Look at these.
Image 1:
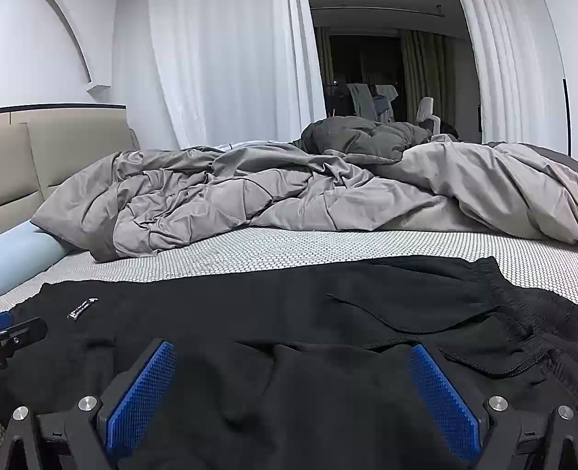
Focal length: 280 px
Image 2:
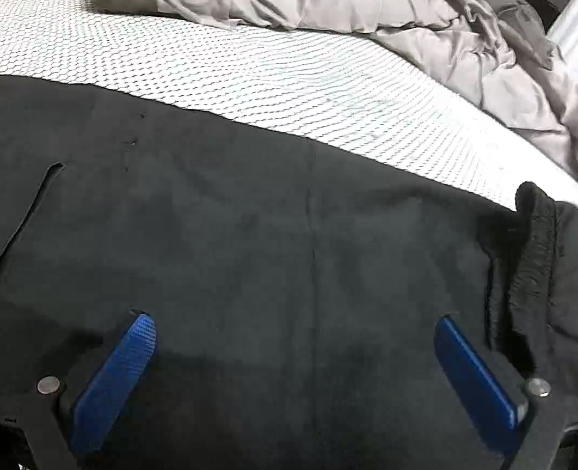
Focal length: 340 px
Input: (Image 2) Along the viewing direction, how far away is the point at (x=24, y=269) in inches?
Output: Approximately 5.5 inches.
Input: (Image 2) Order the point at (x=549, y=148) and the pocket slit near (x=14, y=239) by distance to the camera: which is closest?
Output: The pocket slit near (x=14, y=239), I think.
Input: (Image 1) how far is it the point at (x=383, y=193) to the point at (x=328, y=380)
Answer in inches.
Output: That's roughly 24.0 inches.
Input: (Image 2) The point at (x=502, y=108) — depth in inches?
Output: Estimated at 22.9 inches.
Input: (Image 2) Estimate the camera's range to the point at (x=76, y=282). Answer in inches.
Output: Approximately 5.8 inches.
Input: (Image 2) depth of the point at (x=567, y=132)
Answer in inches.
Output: Somewhere near 23.0 inches.
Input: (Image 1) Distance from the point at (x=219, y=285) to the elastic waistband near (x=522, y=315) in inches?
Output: 17.6 inches
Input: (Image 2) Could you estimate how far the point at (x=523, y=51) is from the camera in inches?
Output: The camera is 22.7 inches from the point at (x=523, y=51).
